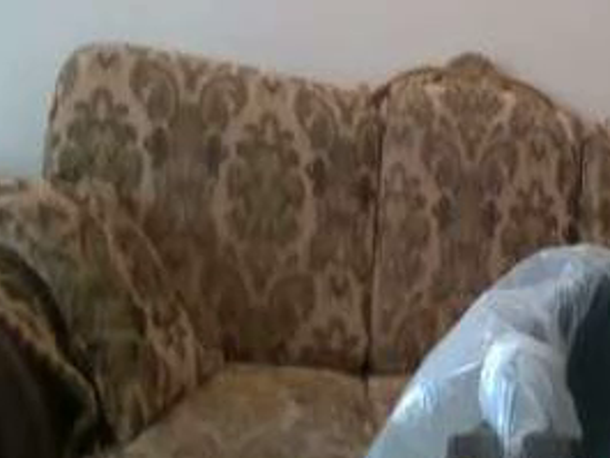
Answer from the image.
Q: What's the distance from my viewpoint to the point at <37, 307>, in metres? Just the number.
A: 1.38
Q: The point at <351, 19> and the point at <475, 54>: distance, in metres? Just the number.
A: 0.37
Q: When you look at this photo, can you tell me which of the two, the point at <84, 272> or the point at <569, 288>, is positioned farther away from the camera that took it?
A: point at <84, 272>
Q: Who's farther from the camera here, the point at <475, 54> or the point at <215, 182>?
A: point at <475, 54>
